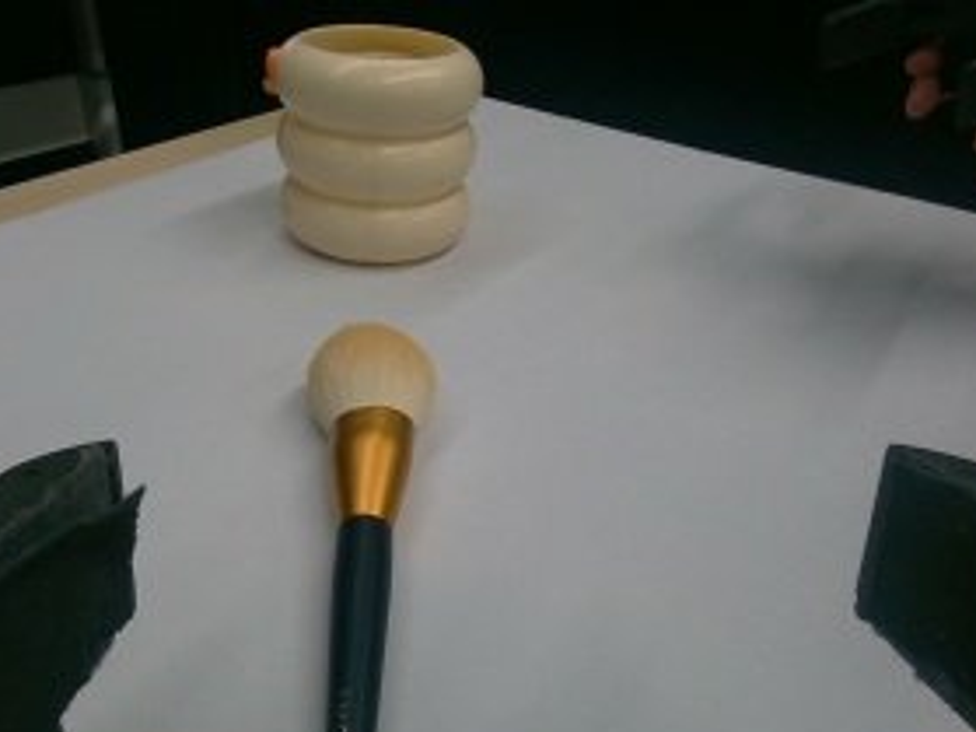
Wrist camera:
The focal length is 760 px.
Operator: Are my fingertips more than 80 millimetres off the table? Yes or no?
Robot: yes
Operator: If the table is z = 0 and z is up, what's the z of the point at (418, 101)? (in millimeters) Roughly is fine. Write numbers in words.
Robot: eighty-four millimetres
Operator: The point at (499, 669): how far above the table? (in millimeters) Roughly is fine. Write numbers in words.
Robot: zero millimetres
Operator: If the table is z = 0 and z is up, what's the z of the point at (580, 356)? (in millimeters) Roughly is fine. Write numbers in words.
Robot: zero millimetres
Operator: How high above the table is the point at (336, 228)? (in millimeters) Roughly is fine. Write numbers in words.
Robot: twenty-one millimetres
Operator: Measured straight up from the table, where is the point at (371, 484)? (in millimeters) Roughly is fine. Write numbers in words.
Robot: nineteen millimetres
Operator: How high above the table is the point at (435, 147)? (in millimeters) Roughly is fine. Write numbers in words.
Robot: sixty-one millimetres
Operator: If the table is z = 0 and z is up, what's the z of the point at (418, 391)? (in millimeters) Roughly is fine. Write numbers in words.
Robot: twenty-four millimetres
